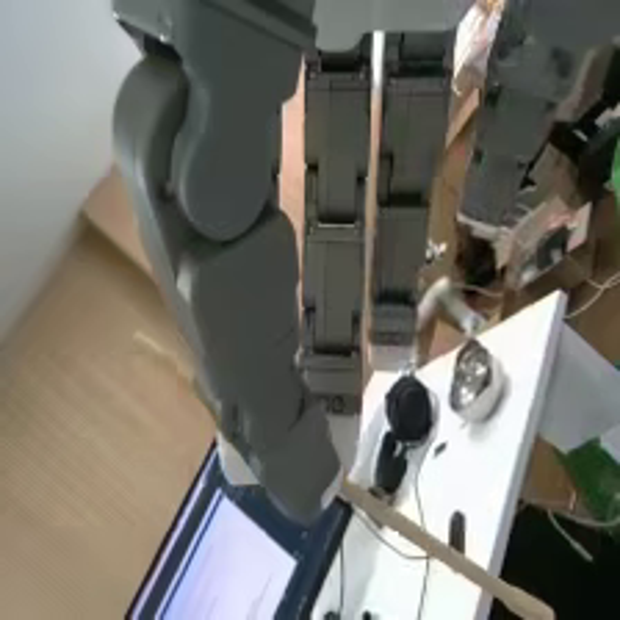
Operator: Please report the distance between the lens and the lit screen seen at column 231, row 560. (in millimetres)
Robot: 804 millimetres, roughly.
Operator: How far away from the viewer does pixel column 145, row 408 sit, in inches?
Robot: About 97.1 inches.
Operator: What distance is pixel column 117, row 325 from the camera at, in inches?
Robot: It's 100.5 inches away.
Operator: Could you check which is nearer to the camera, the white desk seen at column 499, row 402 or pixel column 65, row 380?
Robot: the white desk seen at column 499, row 402
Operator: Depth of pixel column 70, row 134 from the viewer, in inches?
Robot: The depth is 84.3 inches.
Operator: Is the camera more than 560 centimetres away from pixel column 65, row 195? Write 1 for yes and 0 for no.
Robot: 0
